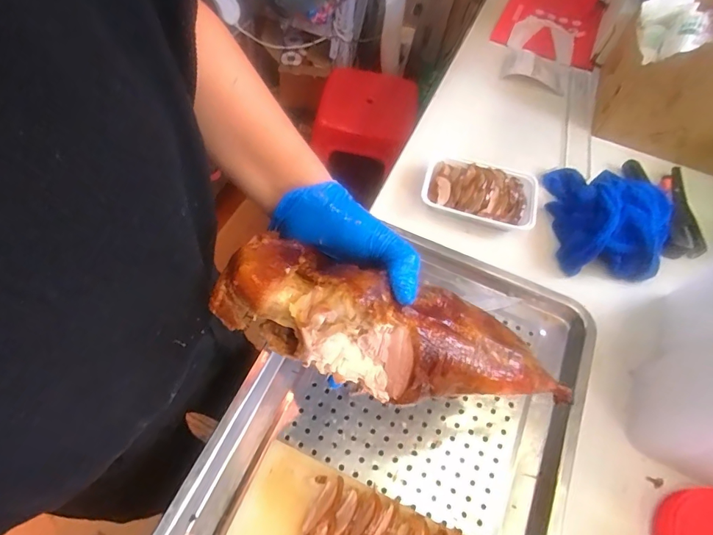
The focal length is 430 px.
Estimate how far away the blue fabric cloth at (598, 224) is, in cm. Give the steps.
Edges: (545, 207), (672, 207)
Actual span ~ 18.2 cm
Apparent span = 672 - 545 = 127 px
Distance = focal length * actual span / apparent span = 430 * 18.2 / 127 = 61.6 cm
